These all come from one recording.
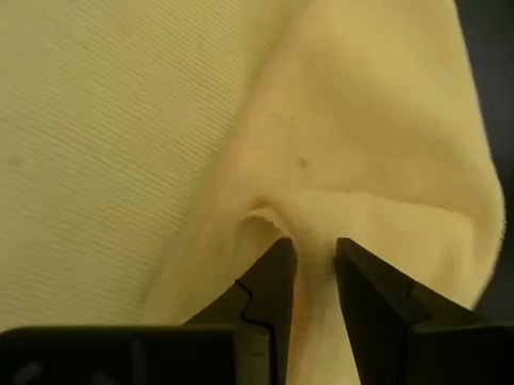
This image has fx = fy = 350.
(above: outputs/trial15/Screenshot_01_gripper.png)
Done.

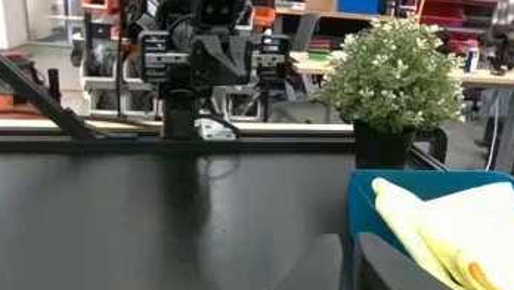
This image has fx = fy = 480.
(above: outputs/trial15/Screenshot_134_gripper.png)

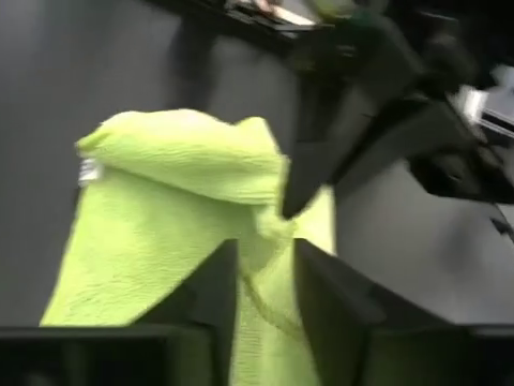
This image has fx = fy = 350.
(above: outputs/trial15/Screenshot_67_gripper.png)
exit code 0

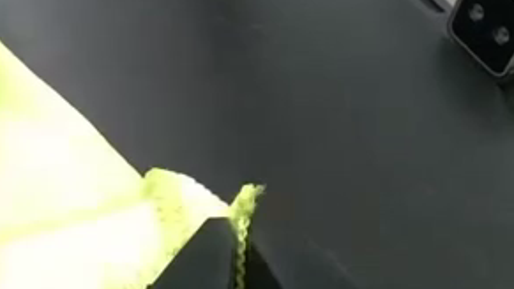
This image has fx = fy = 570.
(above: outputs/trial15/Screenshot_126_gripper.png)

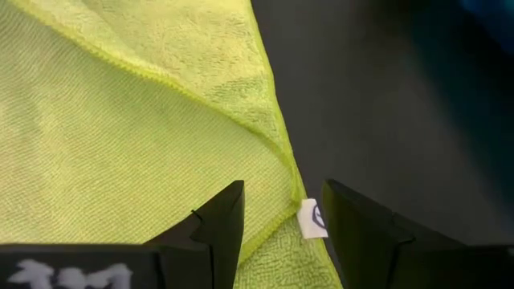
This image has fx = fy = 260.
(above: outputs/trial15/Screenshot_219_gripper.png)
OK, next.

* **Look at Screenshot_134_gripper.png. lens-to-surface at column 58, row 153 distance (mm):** 707
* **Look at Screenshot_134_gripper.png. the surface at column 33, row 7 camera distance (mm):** 5133
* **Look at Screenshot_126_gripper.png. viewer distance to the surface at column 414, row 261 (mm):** 257
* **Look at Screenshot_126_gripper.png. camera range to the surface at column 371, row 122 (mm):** 300
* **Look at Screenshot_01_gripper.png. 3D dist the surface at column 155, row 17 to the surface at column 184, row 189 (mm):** 61
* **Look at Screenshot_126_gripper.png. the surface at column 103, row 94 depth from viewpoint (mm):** 317
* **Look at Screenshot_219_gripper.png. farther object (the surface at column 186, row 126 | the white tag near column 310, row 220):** surface at column 186, row 126
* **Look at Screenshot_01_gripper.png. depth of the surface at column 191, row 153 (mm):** 127
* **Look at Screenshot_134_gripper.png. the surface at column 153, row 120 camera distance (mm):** 809
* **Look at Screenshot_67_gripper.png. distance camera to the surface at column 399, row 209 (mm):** 340
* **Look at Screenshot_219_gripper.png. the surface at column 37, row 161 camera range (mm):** 148
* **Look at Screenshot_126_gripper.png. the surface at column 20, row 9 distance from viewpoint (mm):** 360
